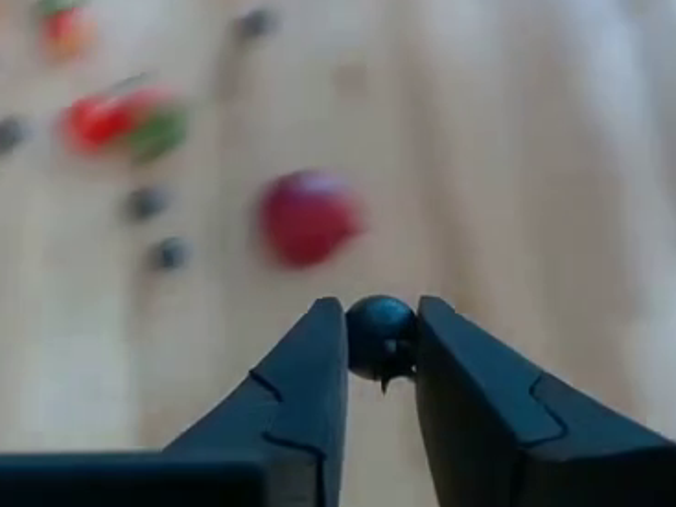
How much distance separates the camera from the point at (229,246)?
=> Around 309 mm.
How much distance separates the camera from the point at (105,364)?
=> Around 286 mm.
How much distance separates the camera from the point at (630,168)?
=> Around 362 mm.
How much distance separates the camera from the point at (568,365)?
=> Around 327 mm.
